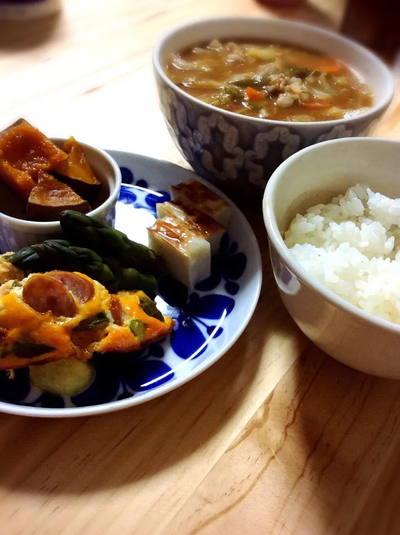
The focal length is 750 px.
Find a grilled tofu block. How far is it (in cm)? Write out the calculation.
Position in the image: (181, 251)
Endpoints: (155, 221), (205, 278)
Apparent size = sqrt((205 - 155)^2 + (278 - 221)^2) = 76 px
True size: about 3.7 cm
Distance = focal length * true size / apparent size = 750 * 3.7 / 76 = 36.5 cm
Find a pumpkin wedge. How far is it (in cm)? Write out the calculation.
Position in the image: (77, 171)
Endpoints: (64, 142), (91, 201)
Apparent size = sqrt((91 - 64)^2 + (201 - 142)^2) = 65 px
True size: about 3.2 cm
Distance = focal length * true size / apparent size = 750 * 3.2 / 65 = 36.9 cm
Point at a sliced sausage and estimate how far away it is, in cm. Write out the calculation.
Position in the image: (49, 296)
Endpoints: (24, 283), (77, 311)
Apparent size = sqrt((77 - 24)^2 + (311 - 283)^2) = 60 px
True size: about 2.5 cm
Distance = focal length * true size / apparent size = 750 * 2.5 / 60 = 31.2 cm
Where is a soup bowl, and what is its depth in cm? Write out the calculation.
Position in the image: (248, 136)
Endpoints: (168, 127), (389, 72)
Apparent size = sqrt((389 - 168)^2 + (127 - 72)^2) = 228 px
True size: about 11.7 cm
Distance = focal length * true size / apparent size = 750 * 11.7 / 228 = 38.5 cm
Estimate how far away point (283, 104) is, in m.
0.391
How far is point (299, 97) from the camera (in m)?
0.394
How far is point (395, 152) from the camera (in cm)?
35.6
